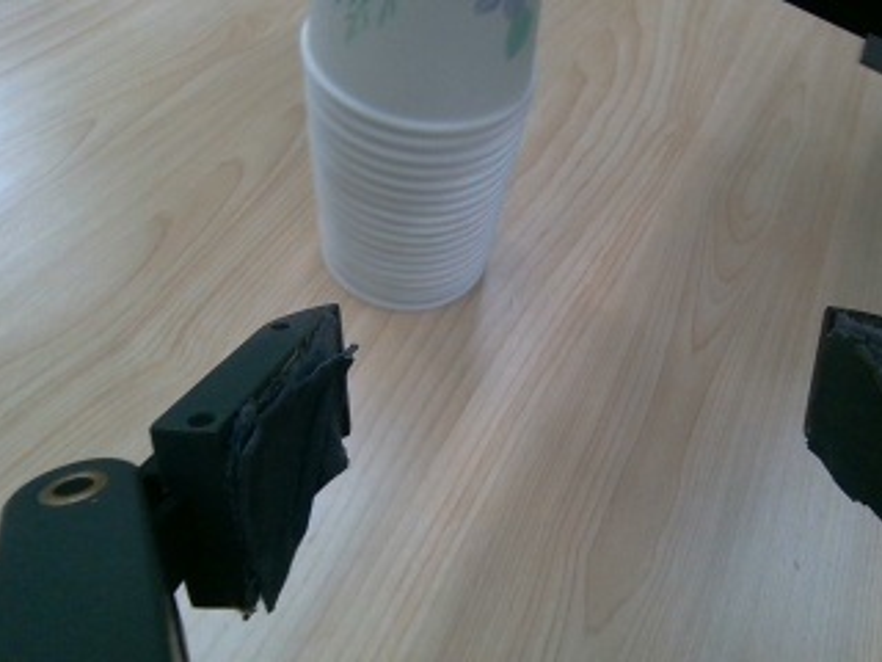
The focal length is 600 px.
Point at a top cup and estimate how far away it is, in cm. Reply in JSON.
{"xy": [425, 59], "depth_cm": 15.4}
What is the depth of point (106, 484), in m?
0.07
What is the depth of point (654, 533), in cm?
21.9
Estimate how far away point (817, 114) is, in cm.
38.9
